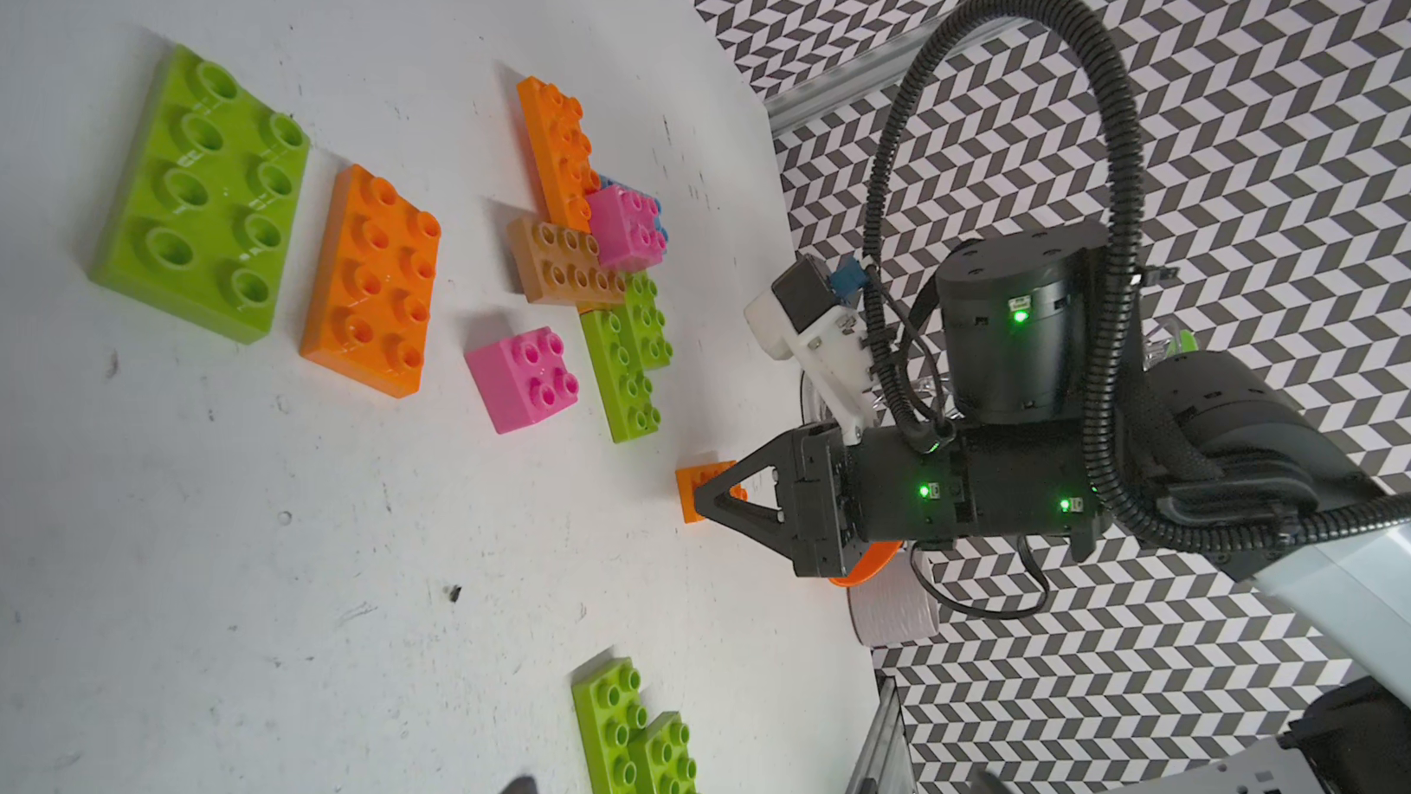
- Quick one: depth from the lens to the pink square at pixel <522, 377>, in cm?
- Estimated at 22.7 cm.
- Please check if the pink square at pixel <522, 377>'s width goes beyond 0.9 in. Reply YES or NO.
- YES.
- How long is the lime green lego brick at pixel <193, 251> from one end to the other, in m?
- About 0.064 m, I think.
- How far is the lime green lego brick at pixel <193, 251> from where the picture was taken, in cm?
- I'd estimate 14.0 cm.
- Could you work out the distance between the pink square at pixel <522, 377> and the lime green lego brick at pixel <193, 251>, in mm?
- They're about 102 mm apart.
